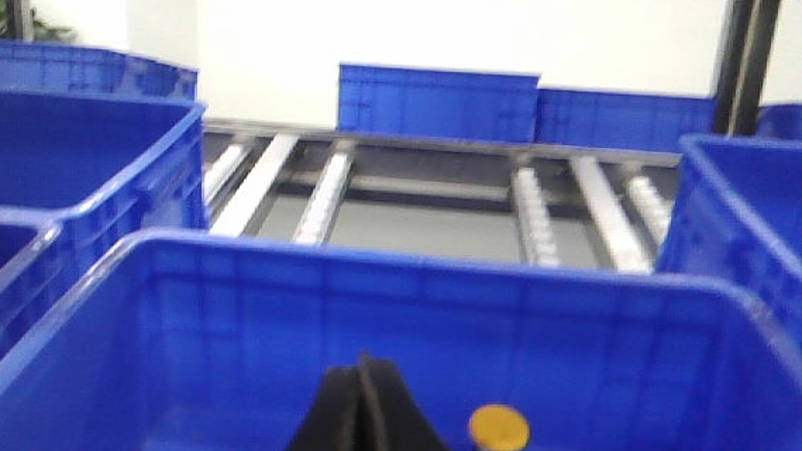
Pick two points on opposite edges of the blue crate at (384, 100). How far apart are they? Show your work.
Actual size ≈ 42.5 cm
Opposite edges: (340, 97), (534, 110)
Apparent size = sqrt((534 - 340)^2 + (110 - 97)^2) = 194 px
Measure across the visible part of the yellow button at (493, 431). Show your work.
Actual size ≈ 3.8 cm
Opposite edges: (470, 431), (529, 431)
Apparent size = 529 - 470 = 59 px
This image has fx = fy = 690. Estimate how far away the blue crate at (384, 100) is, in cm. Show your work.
Distance = focal length * actual size / apparent size = 690 * 42.5 / 194 = 151.2 cm
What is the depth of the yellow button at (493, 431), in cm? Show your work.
Distance = focal length * actual size / apparent size = 690 * 3.8 / 59 = 44.4 cm
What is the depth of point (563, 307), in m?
0.480
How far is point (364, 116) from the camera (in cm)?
153.5
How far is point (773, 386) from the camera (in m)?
0.398
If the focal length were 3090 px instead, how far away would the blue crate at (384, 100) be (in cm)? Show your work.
Distance = focal length * actual size / apparent size = 3090 * 42.5 / 194 = 676.9 cm
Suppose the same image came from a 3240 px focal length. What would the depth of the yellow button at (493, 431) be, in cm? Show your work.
Distance = focal length * actual size / apparent size = 3240 * 3.8 / 59 = 208.7 cm
